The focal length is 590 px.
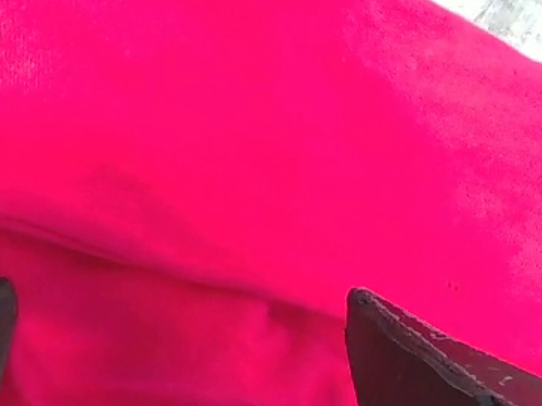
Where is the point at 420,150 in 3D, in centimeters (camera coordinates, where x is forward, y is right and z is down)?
(19.2, 4.6, -1.6)

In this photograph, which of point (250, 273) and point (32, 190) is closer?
point (32, 190)

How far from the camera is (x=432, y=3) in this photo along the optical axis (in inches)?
7.28

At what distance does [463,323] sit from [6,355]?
0.484 feet

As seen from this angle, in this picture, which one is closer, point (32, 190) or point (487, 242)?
point (32, 190)

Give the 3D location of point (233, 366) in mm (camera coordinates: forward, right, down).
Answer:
(179, -12, 51)

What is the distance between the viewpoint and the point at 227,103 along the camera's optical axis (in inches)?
6.63

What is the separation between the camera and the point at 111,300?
16.5cm

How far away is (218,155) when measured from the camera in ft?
0.55

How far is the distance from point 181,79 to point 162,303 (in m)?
0.07

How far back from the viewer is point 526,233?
212 millimetres

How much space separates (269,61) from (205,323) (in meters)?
0.08

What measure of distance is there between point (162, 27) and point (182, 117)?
0.081 ft

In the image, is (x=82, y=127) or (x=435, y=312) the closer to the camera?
(x=82, y=127)

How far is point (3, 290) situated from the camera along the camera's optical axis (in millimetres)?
134

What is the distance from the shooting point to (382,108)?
186mm

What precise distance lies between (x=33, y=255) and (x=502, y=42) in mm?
159

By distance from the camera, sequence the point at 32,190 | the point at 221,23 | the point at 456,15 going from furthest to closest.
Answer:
the point at 456,15, the point at 221,23, the point at 32,190

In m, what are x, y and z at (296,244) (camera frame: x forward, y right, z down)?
(0.182, 0.007, 0.013)

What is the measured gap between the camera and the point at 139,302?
0.17m

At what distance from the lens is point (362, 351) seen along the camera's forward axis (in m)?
0.14

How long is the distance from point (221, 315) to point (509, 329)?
0.10 metres

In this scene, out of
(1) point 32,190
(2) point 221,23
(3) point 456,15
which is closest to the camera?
(1) point 32,190
